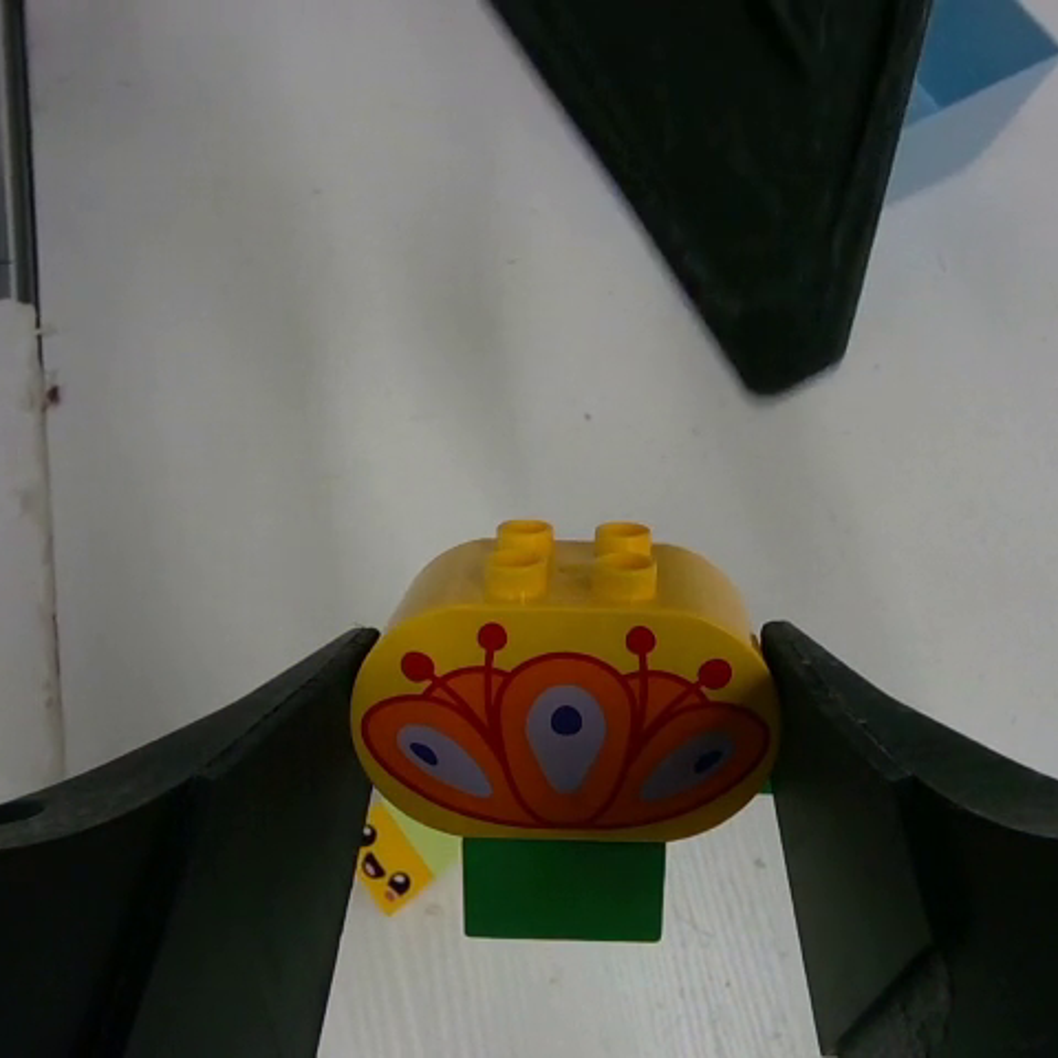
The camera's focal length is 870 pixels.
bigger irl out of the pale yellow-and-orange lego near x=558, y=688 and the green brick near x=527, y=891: the pale yellow-and-orange lego
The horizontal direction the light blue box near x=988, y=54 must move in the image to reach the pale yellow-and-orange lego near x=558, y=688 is left.
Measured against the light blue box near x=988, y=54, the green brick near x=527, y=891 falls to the left in the image.
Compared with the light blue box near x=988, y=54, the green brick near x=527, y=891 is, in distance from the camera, closer.
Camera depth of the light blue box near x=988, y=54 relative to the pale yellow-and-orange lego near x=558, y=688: farther.
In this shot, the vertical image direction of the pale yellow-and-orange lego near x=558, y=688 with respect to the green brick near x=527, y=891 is up.
